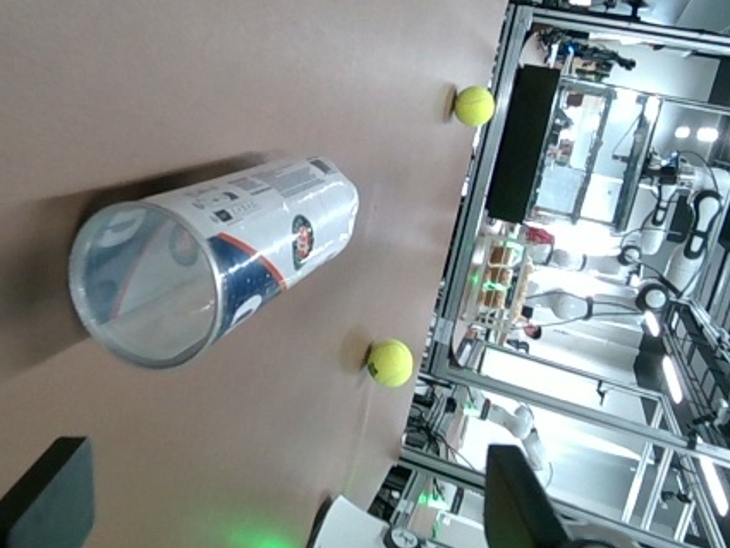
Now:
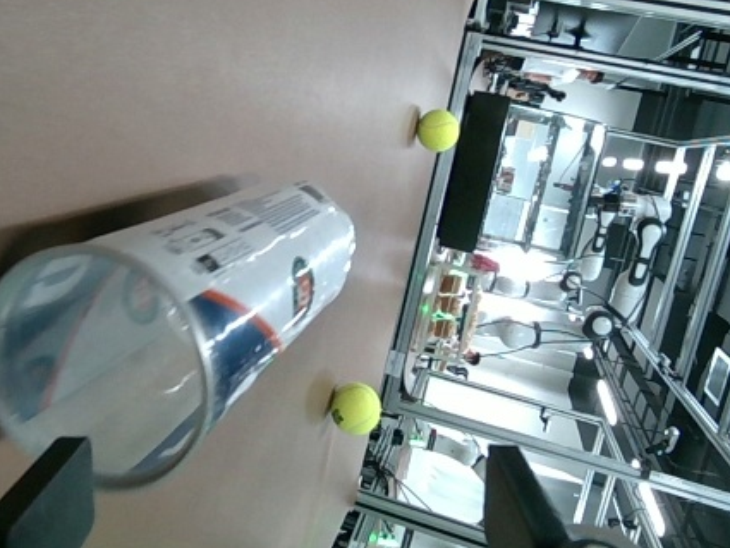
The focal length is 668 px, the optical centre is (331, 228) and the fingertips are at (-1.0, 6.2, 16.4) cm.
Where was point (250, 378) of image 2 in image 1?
[254, 301]
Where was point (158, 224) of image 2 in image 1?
[192, 188]
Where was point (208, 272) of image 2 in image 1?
[223, 221]
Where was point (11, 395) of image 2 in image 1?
[90, 305]
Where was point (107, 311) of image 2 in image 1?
[157, 253]
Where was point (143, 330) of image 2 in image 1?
[185, 270]
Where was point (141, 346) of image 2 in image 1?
[183, 280]
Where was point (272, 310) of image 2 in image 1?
[274, 254]
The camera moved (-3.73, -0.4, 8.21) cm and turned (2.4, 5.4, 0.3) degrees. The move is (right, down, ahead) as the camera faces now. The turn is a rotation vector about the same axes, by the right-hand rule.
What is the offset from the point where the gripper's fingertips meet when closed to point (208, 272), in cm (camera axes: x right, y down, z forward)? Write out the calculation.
In image 1: (223, 221)
Lens distortion: small
Without the rotation = (223, 221) rotated by (-2.4, -5.4, -0.3) degrees = (157, 250)
Disparity in x = 157 − 208 = -51 px
Pixels from centre = 157 − 331 = -174 px
Depth = (focal length × move right − pixels from centre × move ahead) ÷ disparity = (668 × (-3.73) − (-174) × 8.21) ÷ (-51) = (-2491.64 − (-1428.54)) ÷ (-51) = -1063.1 ÷ (-51) = 20.8 cm
Right of the camera = (x − centre x) × depth ÷ focal length = (208 − 331) × 20.8 ÷ 668 = -3.8 cm
Down from the camera = (y − centre y) × depth ÷ focal length = (272 − 228) × 20.8 ÷ 668 = 1.4 cm
Offset = (right, down, depth) − fingertips = (-3.8, 1.4, 20.8) − (-1.0, 6.2, 16.4) = (-2.8, -4.8, 4.4) cm
Would closing now pinch that exact spot? no
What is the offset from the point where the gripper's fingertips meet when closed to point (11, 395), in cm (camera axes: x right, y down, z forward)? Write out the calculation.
In image 1: (90, 305)
Lens distortion: small
Without the rotation = (90, 305) rotated by (-2.4, -5.4, -0.3) degrees = (15, 339)
Disparity in y = 339 − 395 = -56 px
Pixels from centre = 339 − 228 = 111 px
Depth = (focal length × move down − pixels from centre × move ahead) ÷ disparity = (668 × (-0.4) − 111 × 8.21) ÷ (-56) = (-267.2 − 911.31) ÷ (-56) = -1178.51 ÷ (-56) = 21.0 cm
Right of the camera = (x − centre x) × depth ÷ focal length = (11 − 331) × 21.0 ÷ 668 = -10.1 cm
Down from the camera = (y − centre y) × depth ÷ focal length = (395 − 228) × 21.0 ÷ 668 = 5.2 cm
Offset = (right, down, depth) − fingertips = (-10.1, 5.2, 21.0) − (-1.0, 6.2, 16.4) = (-9.1, -1.0, 4.6) cm
Would closing now pinch that exact spot? no
